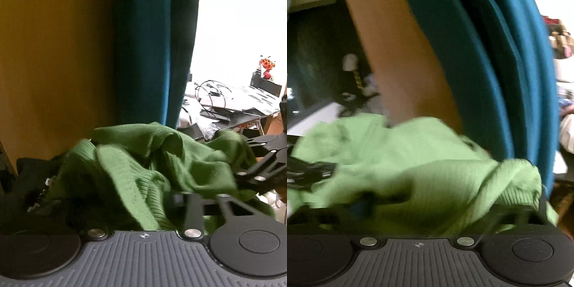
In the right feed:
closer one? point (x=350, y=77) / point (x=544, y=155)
Point (x=544, y=155).
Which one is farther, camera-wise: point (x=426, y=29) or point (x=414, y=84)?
Point (x=414, y=84).
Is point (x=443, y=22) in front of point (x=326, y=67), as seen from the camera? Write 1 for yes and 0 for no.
1
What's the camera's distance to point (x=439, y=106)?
0.370 m.
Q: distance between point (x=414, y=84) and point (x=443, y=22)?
0.202 m.
